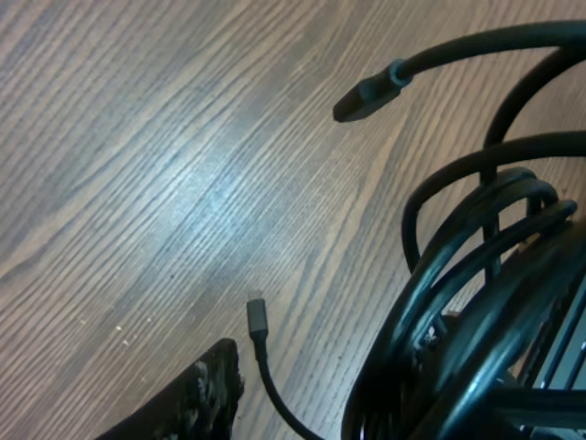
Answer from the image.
Quick check: how far is the surface at (281, 181) from the surface at (283, 317) (millimeters)?
Answer:
102 millimeters
The surface at (134, 48) is less than 100 millimeters from camera, true?
Answer:
No
Range to the surface at (283, 317) (millimeters)?
Answer:
295 millimeters
I want to know how far the surface at (281, 181) is from the camera. I need it in millimeters.
Answer:
309 millimeters
How far apart are the surface at (203, 375) and the surface at (134, 48) in real space, point to point (millimeters)?
Answer:
297 millimeters
Please tell me the depth of the surface at (314, 88) as seen from the camera. I need it in millimeters.
Answer:
323 millimeters
